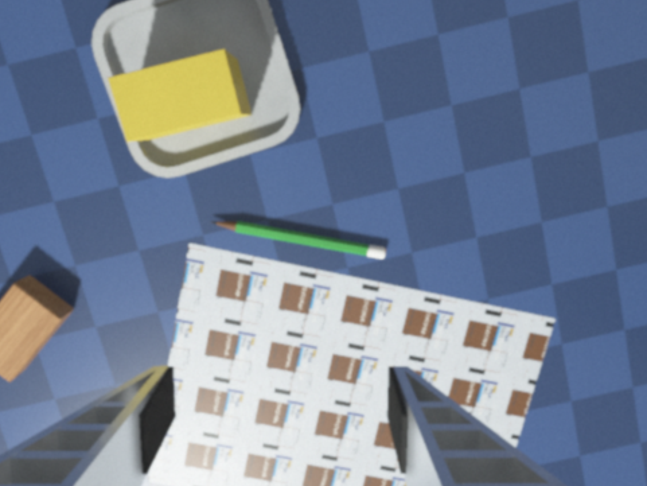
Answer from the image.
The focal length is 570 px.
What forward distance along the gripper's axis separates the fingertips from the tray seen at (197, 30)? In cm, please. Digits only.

28.0

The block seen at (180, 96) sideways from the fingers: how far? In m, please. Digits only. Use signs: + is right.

-0.075

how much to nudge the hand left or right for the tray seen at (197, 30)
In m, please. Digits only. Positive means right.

-0.076

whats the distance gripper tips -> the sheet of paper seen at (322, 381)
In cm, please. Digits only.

31.4

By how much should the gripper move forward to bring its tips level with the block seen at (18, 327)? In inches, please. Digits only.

10.3

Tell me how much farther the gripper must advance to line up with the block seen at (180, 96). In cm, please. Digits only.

21.9

